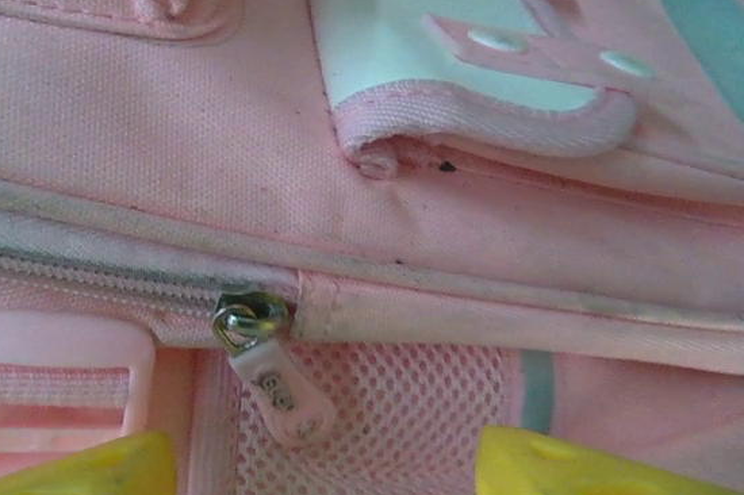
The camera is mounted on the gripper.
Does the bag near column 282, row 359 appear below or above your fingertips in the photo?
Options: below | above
above
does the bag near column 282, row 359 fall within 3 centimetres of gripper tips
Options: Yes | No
Yes
